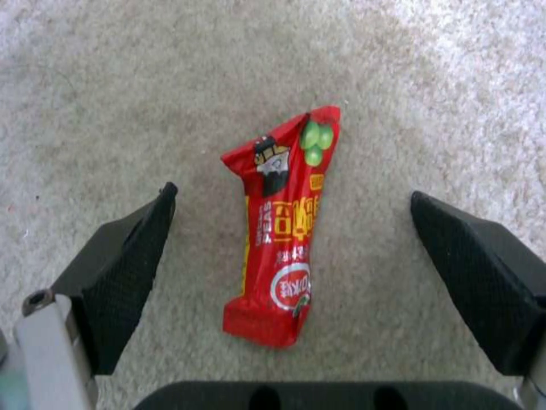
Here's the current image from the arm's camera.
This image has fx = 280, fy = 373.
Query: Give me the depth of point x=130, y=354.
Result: 4.4 inches
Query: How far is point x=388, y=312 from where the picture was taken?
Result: 4.4 inches
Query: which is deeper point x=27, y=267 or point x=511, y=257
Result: point x=27, y=267
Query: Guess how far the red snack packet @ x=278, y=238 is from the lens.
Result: 4.2 inches
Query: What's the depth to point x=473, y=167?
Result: 5.0 inches
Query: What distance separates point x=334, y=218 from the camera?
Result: 4.8 inches
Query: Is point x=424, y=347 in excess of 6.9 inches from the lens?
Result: no
